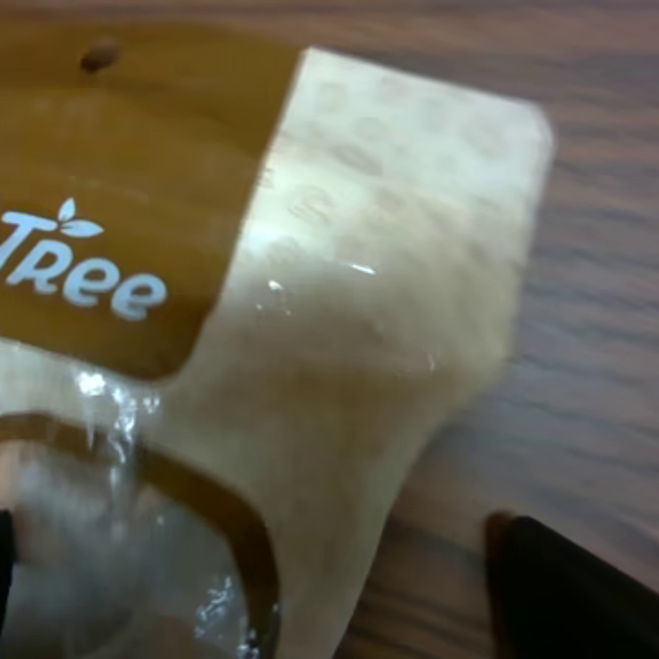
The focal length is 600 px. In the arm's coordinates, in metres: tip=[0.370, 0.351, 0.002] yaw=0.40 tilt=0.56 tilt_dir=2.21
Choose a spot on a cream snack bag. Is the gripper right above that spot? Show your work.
Cream snack bag: pixel (112, 262)
Spot straight below the gripper: (258, 544)
Gap right in the picture ~ -0.026 m
Gap up in the picture ~ 0.047 m
Picture right, in the arm's axes = (cos(yaw), sin(yaw)) = (cos(0.40), sin(0.40)) = (0.921, 0.389)
Picture up, in the arm's axes = (-sin(yaw), cos(yaw)) = (-0.389, 0.921)
Move = gap right * picture right + gap up * picture up = -0.026 * (0.921, 0.389) + 0.047 * (-0.389, 0.921) = (-0.042, 0.033) m
Target = tip + move = (0.370, 0.351) + (-0.042, 0.033) = (0.328, 0.384) m
Distance to move = sqrt((-0.042)**2 + 0.033**2) = 0.053 m
Lined up (within 0.02 m)? 0.053 >= 0.02, so no
